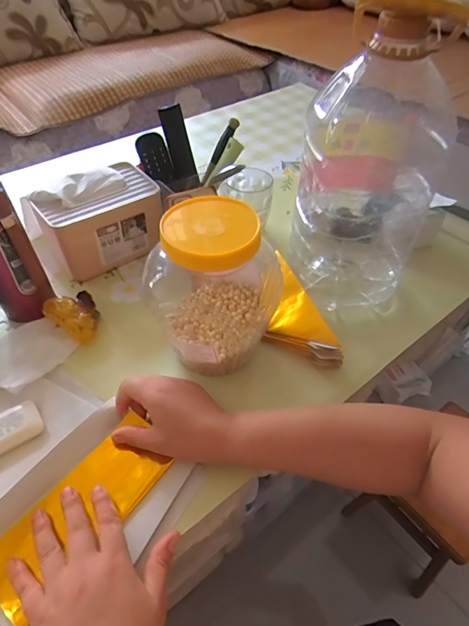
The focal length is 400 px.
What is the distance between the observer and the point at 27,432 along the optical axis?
0.428 meters

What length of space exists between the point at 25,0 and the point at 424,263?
64.01 inches

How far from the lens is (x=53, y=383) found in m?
0.476

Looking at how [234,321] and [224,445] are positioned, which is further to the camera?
[234,321]

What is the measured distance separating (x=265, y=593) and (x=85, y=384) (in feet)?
3.239

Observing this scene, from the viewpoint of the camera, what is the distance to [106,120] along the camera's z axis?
4.305 feet

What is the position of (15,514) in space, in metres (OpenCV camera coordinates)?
(-0.201, 0.185, 0.370)

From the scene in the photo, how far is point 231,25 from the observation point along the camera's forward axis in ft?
6.115

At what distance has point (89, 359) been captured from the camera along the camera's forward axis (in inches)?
20.19

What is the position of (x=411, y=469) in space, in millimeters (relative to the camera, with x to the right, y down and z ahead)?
(162, 144, 365)

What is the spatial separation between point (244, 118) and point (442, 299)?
0.701 meters

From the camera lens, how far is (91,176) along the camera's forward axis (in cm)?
60.7

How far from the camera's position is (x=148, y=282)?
43.2cm

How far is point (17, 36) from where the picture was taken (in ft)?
4.565

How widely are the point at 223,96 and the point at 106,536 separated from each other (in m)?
1.553

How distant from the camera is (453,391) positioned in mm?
1263

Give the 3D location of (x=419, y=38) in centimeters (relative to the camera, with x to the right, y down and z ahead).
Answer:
(16.9, -25.0, 37.1)

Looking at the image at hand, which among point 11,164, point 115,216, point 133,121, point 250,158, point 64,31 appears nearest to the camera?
point 115,216

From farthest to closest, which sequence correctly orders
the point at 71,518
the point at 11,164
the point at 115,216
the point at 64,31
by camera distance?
the point at 64,31 → the point at 11,164 → the point at 115,216 → the point at 71,518

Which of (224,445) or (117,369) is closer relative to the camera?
(224,445)

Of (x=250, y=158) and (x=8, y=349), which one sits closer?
(x=8, y=349)

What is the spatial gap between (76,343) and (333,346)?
326 mm

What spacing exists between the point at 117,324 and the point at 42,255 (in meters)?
0.197
